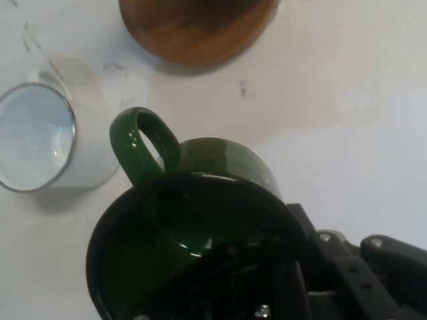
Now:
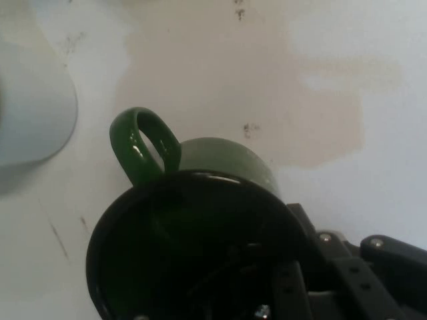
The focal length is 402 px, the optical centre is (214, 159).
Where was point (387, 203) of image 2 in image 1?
[345, 234]
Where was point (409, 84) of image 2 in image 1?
[361, 147]
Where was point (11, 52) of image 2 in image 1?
[85, 109]
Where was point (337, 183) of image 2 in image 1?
[308, 216]
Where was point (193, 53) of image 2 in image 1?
[209, 117]
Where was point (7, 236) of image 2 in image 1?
[58, 245]
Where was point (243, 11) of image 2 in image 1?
[245, 90]
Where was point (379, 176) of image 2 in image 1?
[339, 213]
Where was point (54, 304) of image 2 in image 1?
[87, 302]
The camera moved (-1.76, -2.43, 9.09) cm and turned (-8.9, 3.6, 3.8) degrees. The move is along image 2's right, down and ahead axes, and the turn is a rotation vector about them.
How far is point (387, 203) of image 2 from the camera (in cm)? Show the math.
Same point in image 1: (345, 234)
Lens distortion: small
With the camera's turn undone = (345, 234) rotated by (8.9, -3.6, -3.8) degrees = (318, 162)
Disparity in x = 318 - 387 = -69 px
Pixels from centre = 318 - 214 = 104 px
Depth = (focal length * move right - pixels from centre * move ahead) / disparity = (402 * (-1.76) - 104 * 9.09) / (-69) = (-707.52 - 945.36) / (-69) = -1652.88 / (-69) = 24.0 cm
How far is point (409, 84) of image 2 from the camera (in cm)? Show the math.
Same point in image 1: (361, 147)
Lens distortion: small
With the camera's turn undone = (361, 147) rotated by (8.9, -3.6, -3.8) degrees = (332, 76)
Disparity in x = 332 - 409 = -77 px
Pixels from centre = 332 - 214 = 118 px
Depth = (focal length * move right - pixels from centre * move ahead) / disparity = (402 * (-1.76) - 118 * 9.09) / (-77) = (-707.52 - 1072.62) / (-77) = -1780.14 / (-77) = 23.1 cm
